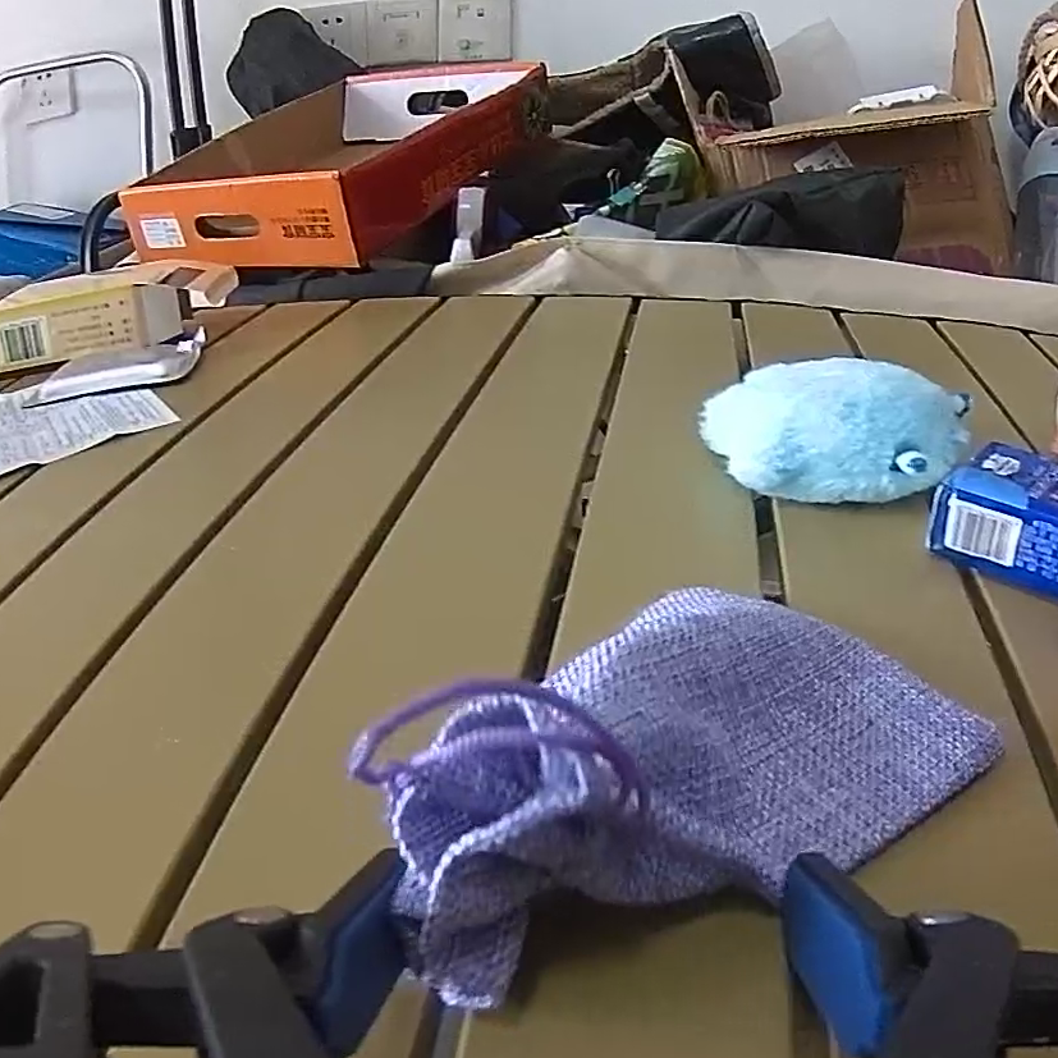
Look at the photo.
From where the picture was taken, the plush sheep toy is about 289 mm away.
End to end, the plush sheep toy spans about 91 mm.
